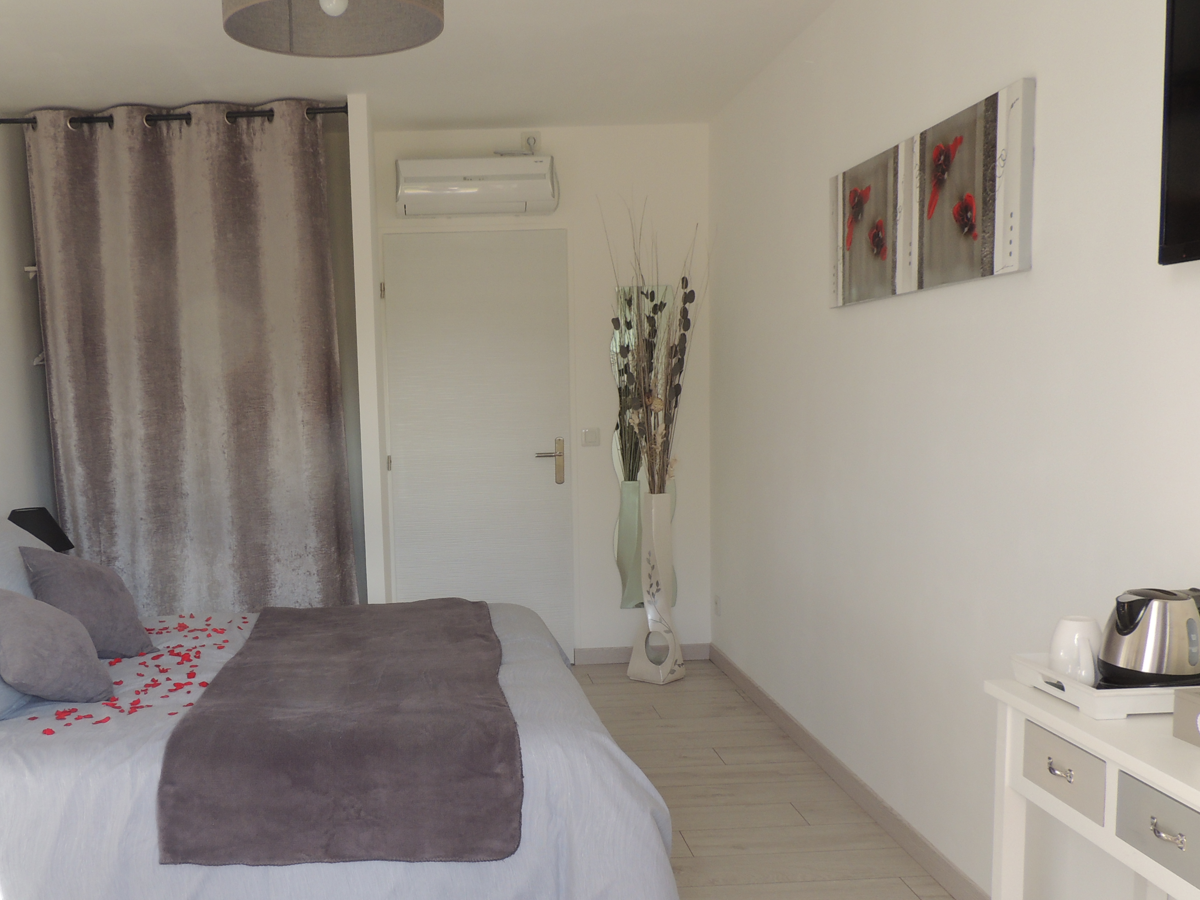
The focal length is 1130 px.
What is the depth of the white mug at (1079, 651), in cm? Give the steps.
Edges: (1082, 616), (1082, 683)
Real span ≈ 11.6 cm
Apparent span = 683 - 616 = 67 px
Distance = focal length · real span / apparent span = 1130 · 11.6 / 67 = 195.6 cm
